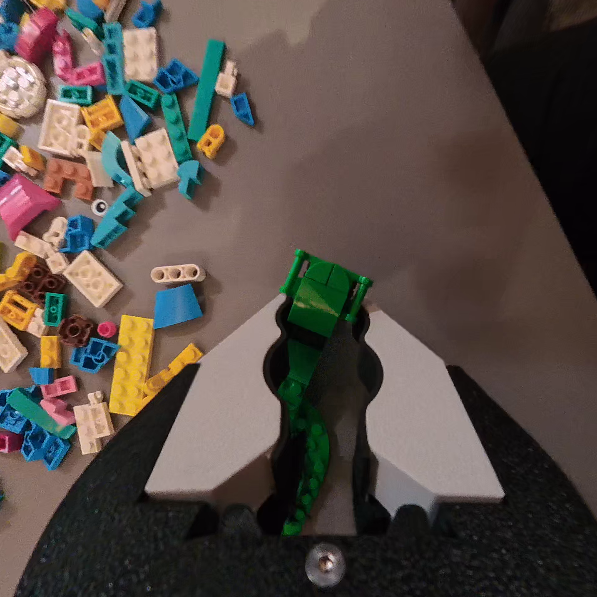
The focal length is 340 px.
- camera range to the surface at column 170, row 259 (cm): 17.3
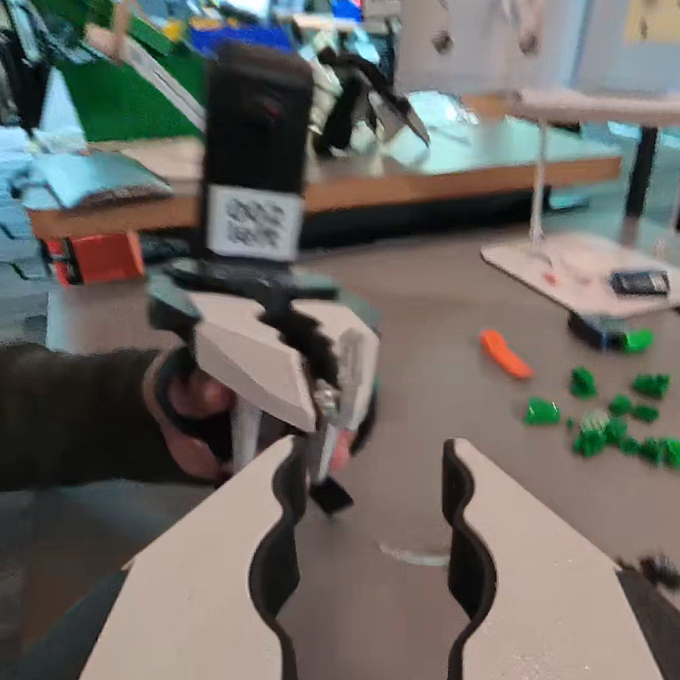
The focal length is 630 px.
- camera range to the surface at column 368, row 461 (cm): 42.2
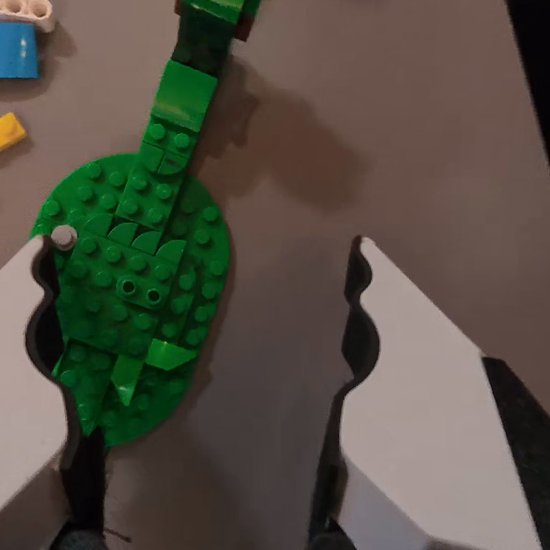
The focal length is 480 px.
- camera range to the surface at column 27, row 108 (cm): 15.0
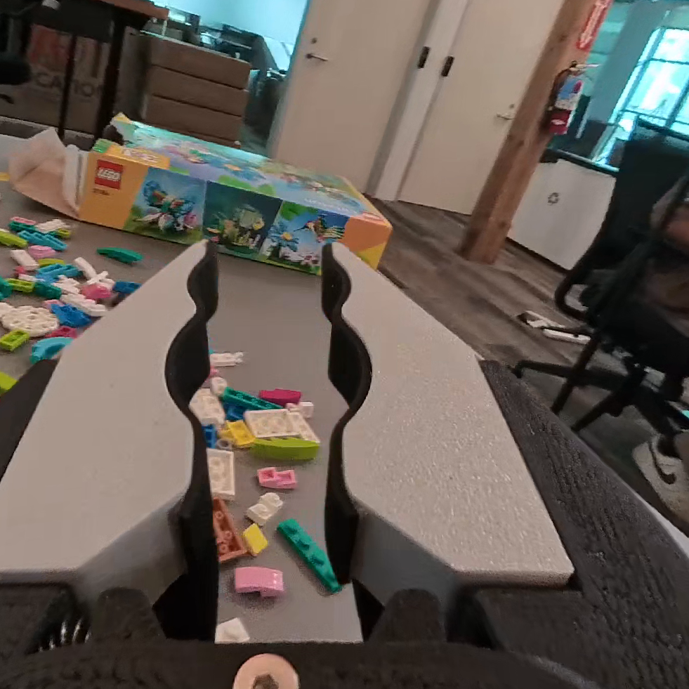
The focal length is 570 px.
- camera range to the surface at column 559, row 590 (cm): 6.9
